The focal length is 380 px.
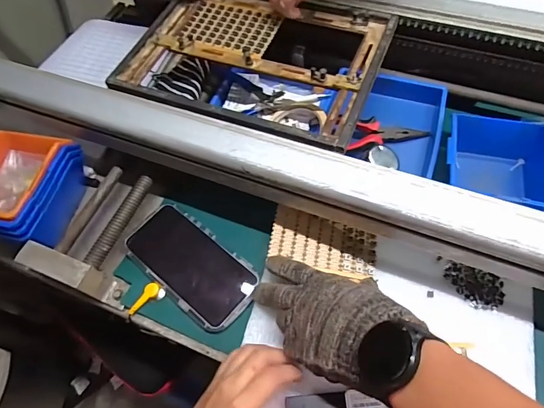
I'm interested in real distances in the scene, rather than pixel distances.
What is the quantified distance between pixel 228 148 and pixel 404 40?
294mm

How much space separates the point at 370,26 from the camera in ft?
1.57

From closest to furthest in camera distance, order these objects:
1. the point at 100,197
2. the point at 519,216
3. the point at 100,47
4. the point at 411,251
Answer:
1. the point at 519,216
2. the point at 411,251
3. the point at 100,197
4. the point at 100,47

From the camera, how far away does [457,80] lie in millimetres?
526

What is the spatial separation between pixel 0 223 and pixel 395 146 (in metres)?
0.47

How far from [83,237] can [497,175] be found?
525mm

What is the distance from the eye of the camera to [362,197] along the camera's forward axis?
352 millimetres

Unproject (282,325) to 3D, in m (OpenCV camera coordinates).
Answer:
(0.010, 0.113, 0.356)

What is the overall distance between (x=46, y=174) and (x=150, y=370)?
0.33m

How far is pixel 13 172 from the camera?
1.664ft

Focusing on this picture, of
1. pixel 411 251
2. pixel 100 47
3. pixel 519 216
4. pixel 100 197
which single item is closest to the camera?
pixel 519 216

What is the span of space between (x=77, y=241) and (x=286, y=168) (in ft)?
0.90

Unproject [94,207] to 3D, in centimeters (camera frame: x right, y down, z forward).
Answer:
(-21.9, 0.4, 48.0)

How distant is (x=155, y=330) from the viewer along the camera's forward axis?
0.43 meters

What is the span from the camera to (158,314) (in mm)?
433

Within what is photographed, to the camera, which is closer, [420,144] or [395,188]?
[395,188]

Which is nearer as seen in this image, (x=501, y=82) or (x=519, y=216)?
(x=519, y=216)

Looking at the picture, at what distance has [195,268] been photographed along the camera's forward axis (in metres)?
0.45

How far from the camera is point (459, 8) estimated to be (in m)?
0.47

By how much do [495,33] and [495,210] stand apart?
0.846 feet

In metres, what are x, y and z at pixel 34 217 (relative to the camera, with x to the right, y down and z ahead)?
(-0.264, 0.015, 0.436)

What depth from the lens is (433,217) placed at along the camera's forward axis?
0.33 m

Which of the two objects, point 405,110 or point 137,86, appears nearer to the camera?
point 137,86
